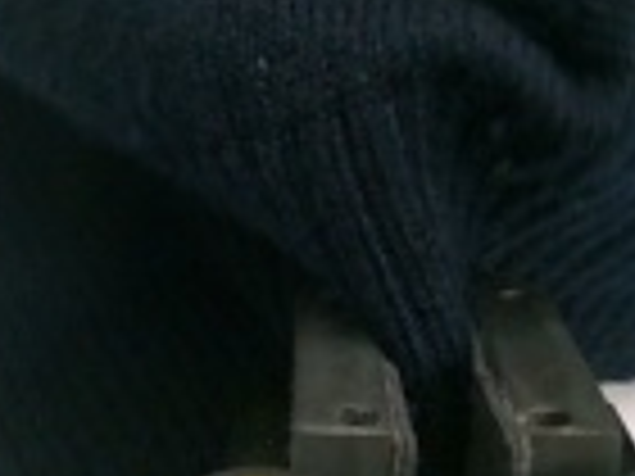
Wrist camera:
Is distance camera to pixel (170, 324) smaller than 20 centimetres?

yes

Where along the depth axis is pixel (328, 432), counting from the camera? Round it. Reply in plain English.

The depth at pixel (328, 432) is 8 centimetres.

How far does pixel (451, 20) lie from the point of view of this shot? Round it. Reply in plain English.

As far as I can tell, pixel (451, 20) is 9 centimetres from the camera.

How far from pixel (170, 324) is pixel (274, 15)? Round it. Reply in plain English.

The Euclidean distance from pixel (274, 15) to pixel (170, 324) measures 5 centimetres.

